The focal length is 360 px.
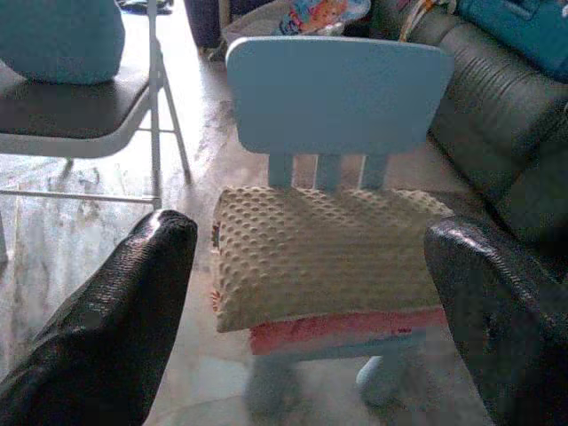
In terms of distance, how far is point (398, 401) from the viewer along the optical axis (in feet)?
2.616

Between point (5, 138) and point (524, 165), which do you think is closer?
point (5, 138)

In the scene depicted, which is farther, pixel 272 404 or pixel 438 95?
pixel 272 404

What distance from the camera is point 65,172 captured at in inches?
44.94

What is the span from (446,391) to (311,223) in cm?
56.5

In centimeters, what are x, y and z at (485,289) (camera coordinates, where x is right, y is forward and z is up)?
(4.0, 7.4, -1.6)

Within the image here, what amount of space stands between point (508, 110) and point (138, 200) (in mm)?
1015

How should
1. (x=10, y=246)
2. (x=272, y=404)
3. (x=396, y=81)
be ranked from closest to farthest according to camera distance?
(x=396, y=81) < (x=272, y=404) < (x=10, y=246)

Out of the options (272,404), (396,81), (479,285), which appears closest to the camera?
(479,285)

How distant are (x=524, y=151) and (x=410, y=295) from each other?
2.366ft

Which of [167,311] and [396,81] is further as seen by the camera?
[396,81]

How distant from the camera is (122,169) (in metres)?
1.185

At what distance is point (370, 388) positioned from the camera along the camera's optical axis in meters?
0.757

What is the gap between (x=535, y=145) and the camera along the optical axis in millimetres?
955

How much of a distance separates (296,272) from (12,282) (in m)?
0.795

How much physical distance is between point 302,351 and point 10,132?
655 millimetres

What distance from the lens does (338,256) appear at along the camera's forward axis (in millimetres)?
527

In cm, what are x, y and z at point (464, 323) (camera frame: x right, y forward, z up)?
(4.0, 8.2, -2.5)

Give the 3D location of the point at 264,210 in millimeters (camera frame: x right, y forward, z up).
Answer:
(-37, 593, 3)

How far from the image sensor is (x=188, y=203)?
1112mm

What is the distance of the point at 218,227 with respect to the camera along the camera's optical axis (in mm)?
599

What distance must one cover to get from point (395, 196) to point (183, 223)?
0.611 metres

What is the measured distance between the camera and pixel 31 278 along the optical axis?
2.938ft
